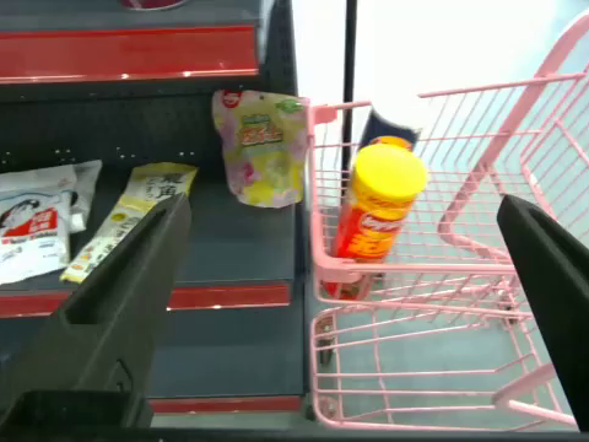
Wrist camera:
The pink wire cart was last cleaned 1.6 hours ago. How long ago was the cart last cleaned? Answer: It was last cleaned 1.6 hours ago.
How far do you reckon the blue can at column 393, row 123 is from the spot at column 39, row 269? Roughly is fine. Answer: ~610 millimeters
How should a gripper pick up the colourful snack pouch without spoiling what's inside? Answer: Pinch its edge gently, without squeezing
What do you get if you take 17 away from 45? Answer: Twenty-eight
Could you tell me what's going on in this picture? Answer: A gripper's dark fingers frame a view of store-style shelves with a few snack bags beside a pink wire cart holding cans.
Which has the larger depth value, the spot at column 212, row 405 or the spot at column 496, row 33? Answer: The more distant is the spot at column 496, row 33.
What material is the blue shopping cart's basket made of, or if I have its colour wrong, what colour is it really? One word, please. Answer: Pink
